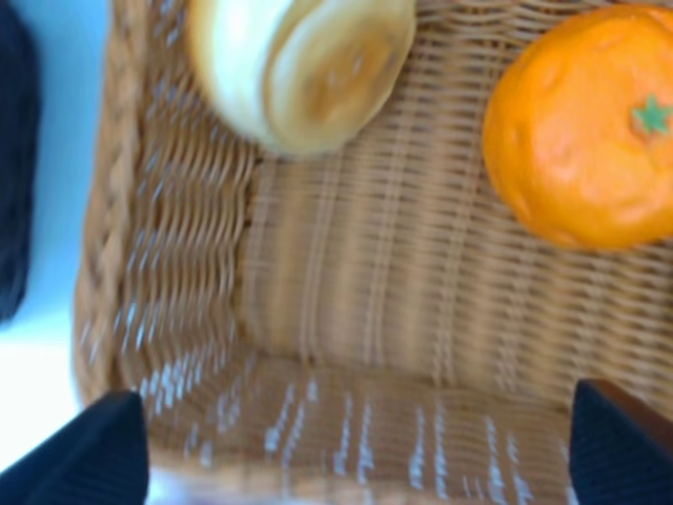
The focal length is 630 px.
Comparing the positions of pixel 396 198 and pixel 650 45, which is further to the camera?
pixel 396 198

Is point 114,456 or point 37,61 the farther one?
point 37,61

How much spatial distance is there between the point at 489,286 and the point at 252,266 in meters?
0.09

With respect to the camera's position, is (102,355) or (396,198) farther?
(396,198)

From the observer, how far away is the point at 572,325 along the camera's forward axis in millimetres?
244

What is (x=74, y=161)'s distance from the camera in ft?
0.85

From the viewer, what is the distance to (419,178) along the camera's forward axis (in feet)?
0.80

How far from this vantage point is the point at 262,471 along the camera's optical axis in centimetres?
18.8

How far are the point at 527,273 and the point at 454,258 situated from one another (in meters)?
0.03

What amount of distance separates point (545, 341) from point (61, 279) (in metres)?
0.19

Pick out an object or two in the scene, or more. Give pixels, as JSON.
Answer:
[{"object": "round fruit", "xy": [305, 62]}]

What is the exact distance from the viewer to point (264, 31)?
0.602ft

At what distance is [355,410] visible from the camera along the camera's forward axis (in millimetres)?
222

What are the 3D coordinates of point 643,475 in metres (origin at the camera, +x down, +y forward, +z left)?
(0.031, 0.092, -0.044)

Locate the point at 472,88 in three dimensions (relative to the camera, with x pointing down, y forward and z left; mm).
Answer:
(-65, 245, -53)

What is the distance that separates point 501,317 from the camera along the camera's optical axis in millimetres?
246

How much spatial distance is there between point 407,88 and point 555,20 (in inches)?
2.30

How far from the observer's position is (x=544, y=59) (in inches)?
8.19
